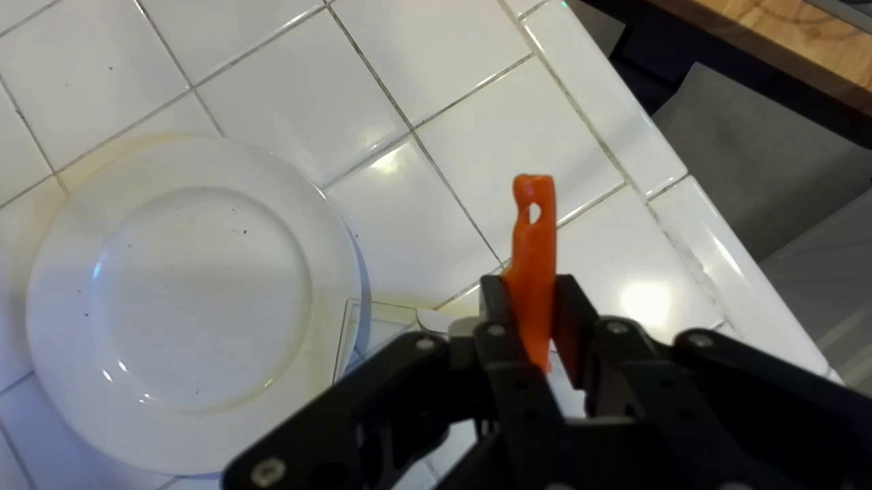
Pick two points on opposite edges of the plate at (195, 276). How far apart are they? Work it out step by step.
Actual size ≈ 21.1 cm
Edges: (52, 403), (322, 195)
Size in pixels = sqrt((322 - 52)^2 + (403 - 195)^2) = 341 px
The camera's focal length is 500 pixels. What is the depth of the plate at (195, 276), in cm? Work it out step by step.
Distance = focal length * actual size / size in pixels = 500 * 21.1 / 341 = 30.9 cm
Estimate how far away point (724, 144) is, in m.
1.287
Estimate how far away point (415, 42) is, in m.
0.352
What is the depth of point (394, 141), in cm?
34.5
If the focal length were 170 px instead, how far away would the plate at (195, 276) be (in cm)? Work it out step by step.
Distance = focal length * actual size / size in pixels = 170 * 21.1 / 341 = 10.5 cm
